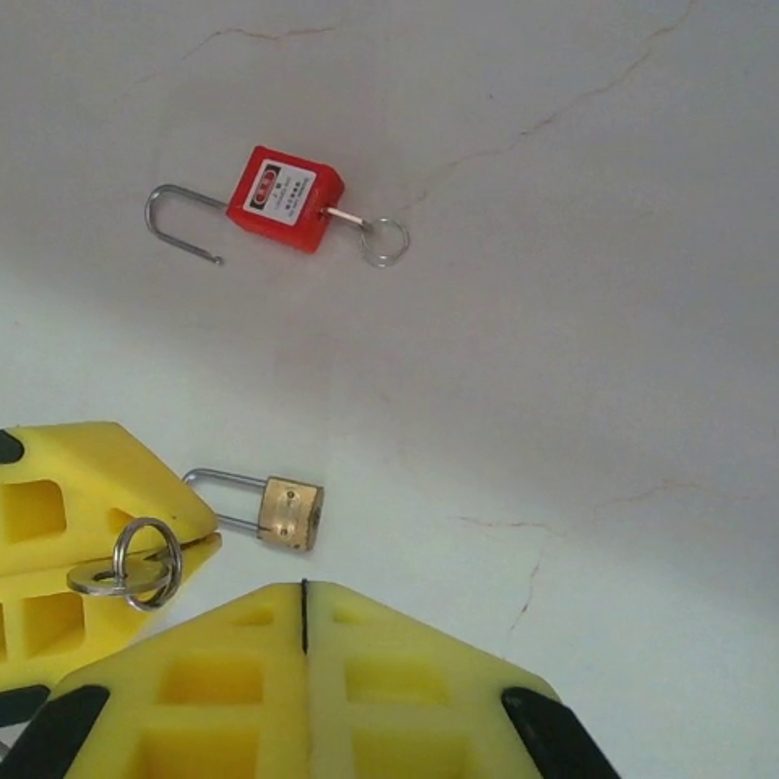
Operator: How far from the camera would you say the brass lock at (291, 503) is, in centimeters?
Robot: 29.3
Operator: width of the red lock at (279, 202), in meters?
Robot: 0.047
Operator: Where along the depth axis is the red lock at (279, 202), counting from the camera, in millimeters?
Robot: 303
